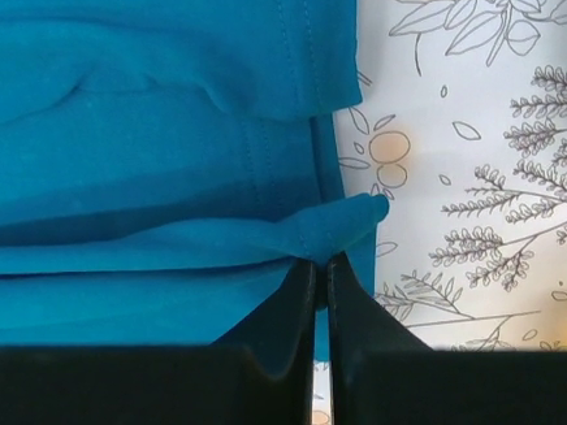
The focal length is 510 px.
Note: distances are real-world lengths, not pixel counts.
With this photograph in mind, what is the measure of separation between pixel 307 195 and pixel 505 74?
71 mm

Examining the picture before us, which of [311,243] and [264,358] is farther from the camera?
[311,243]

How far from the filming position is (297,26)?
14.0cm

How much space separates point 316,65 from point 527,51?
60mm

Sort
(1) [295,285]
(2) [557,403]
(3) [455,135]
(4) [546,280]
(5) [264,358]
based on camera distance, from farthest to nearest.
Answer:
(4) [546,280], (3) [455,135], (1) [295,285], (5) [264,358], (2) [557,403]

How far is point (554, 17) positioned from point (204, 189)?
0.117 m

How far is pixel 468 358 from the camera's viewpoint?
3.3 cm

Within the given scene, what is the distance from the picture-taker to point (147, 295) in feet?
0.591

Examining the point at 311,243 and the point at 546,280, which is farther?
the point at 546,280

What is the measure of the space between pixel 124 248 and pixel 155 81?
0.188ft

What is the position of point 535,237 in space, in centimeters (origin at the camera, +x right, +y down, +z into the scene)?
(8.6, 0.9, 16.8)

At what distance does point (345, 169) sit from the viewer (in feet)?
0.538

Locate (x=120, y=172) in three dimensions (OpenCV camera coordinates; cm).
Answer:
(-5.3, -1.3, 17.2)

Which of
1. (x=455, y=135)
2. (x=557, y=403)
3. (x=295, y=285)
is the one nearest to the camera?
(x=557, y=403)

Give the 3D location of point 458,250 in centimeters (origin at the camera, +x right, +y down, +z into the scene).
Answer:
(6.1, 1.3, 17.4)

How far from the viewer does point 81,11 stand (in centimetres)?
14.5

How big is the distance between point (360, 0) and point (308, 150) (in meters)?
0.047

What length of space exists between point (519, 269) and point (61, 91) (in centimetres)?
16.2

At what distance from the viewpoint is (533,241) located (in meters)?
0.169

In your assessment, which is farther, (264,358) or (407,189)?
(407,189)

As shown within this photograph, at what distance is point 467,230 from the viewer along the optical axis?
0.170 metres

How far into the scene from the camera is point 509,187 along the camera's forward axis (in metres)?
0.160

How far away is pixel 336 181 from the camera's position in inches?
6.47
